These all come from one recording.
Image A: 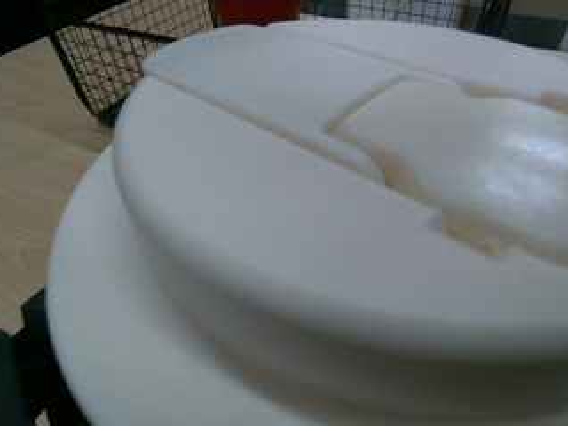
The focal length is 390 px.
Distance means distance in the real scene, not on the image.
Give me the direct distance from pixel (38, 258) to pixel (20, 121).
20.2 cm.
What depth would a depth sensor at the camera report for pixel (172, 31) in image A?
54.7 cm.
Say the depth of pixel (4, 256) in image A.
27.6 cm.
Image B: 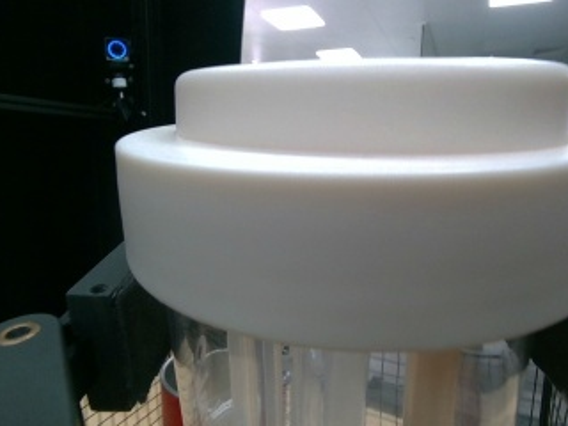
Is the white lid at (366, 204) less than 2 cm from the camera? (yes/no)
No.
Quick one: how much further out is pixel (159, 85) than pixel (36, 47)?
29.2 cm.
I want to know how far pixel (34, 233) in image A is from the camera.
28.9 cm.
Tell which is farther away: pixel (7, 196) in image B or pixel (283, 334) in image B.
Pixel (7, 196) in image B.
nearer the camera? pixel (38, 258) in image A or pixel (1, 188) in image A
Pixel (38, 258) in image A.
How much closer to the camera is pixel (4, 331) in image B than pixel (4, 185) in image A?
26.5 cm.
